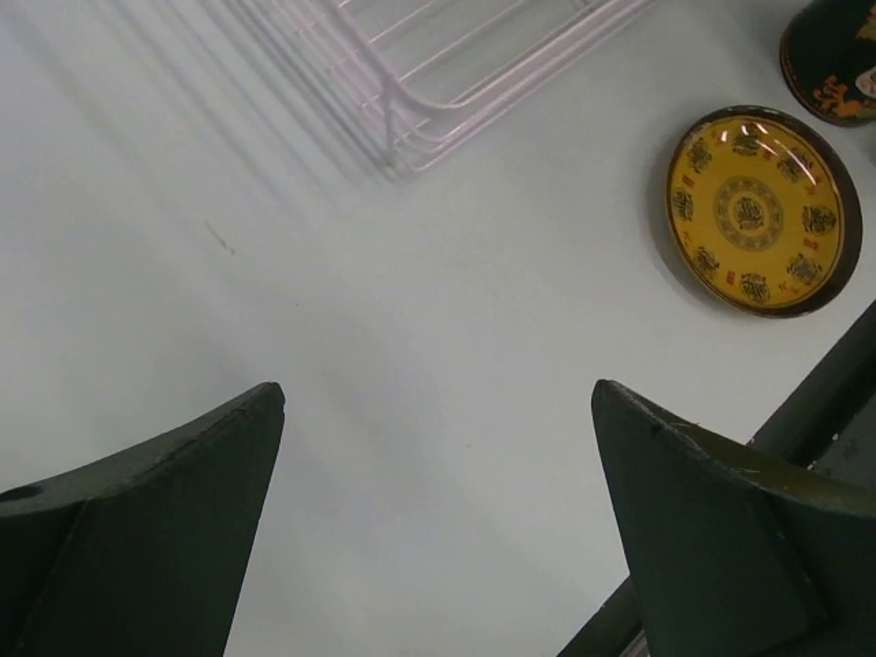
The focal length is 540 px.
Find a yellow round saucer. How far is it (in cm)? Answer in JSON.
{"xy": [761, 197], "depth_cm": 37.7}
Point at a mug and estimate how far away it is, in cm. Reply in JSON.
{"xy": [828, 41], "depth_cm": 36.6}
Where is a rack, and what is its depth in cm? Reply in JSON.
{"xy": [424, 71], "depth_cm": 35.1}
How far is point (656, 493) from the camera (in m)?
0.105
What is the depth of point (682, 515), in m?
0.093
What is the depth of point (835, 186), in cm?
37.8
